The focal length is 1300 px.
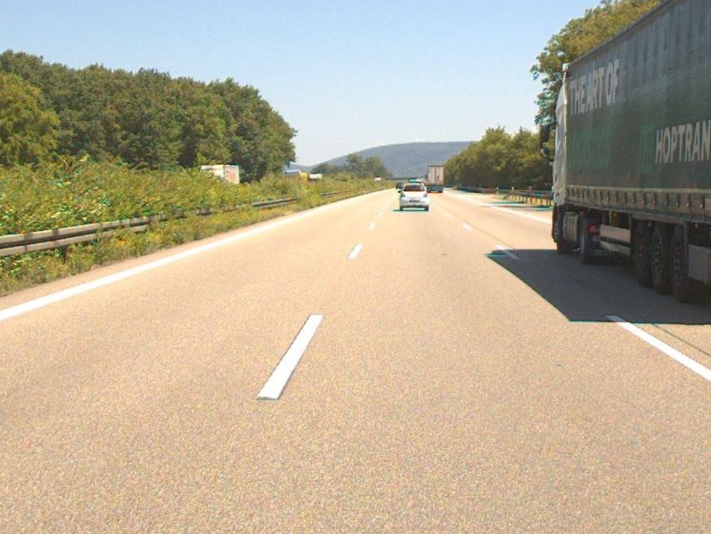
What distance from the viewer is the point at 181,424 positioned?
8620 mm

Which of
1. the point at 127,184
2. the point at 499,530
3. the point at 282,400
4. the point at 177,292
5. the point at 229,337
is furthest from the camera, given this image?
the point at 127,184

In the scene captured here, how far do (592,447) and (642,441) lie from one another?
0.34 metres

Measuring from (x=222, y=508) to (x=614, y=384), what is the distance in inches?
178

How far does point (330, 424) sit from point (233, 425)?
2.07ft

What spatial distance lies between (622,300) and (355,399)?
878 centimetres

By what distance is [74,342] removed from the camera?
42.5 ft

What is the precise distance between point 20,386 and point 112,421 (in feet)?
5.99

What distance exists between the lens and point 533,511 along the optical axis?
20.3ft

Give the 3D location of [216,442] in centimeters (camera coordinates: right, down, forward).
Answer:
(-83, 100, 797)

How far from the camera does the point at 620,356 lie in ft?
38.3

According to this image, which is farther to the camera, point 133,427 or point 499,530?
point 133,427

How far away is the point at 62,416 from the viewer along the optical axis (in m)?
8.95

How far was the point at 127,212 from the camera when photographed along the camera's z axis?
28.8 meters

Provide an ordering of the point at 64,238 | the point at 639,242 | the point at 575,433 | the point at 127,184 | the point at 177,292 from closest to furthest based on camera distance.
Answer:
the point at 575,433, the point at 177,292, the point at 639,242, the point at 64,238, the point at 127,184

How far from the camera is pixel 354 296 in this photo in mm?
18142

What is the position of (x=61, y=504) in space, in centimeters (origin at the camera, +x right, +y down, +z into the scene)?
(-140, 108, 644)

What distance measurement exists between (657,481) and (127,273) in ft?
54.4

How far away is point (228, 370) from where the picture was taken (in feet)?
36.3

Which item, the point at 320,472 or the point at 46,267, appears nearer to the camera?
the point at 320,472

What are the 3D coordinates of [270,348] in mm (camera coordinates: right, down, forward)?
(-790, 722, 12420)

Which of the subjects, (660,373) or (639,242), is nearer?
(660,373)

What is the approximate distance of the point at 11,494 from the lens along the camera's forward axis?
6.70 m
